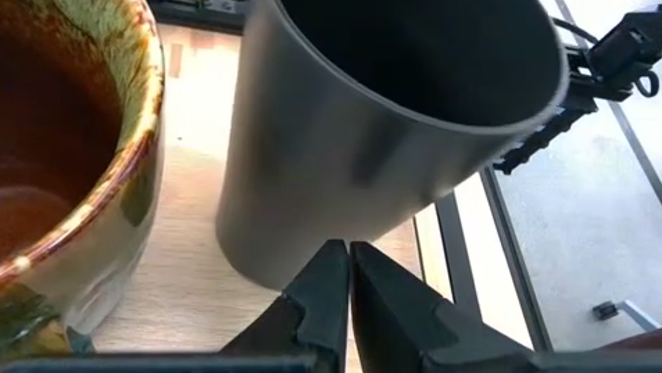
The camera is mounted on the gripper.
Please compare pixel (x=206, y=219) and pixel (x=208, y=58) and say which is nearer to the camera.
Pixel (x=206, y=219).

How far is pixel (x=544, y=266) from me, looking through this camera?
157.0 cm.

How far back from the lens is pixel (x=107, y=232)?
7.8 cm.

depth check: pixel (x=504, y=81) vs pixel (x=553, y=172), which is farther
Pixel (x=553, y=172).

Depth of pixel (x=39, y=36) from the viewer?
11.8 cm.

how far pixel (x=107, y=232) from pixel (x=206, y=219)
12.6 cm.

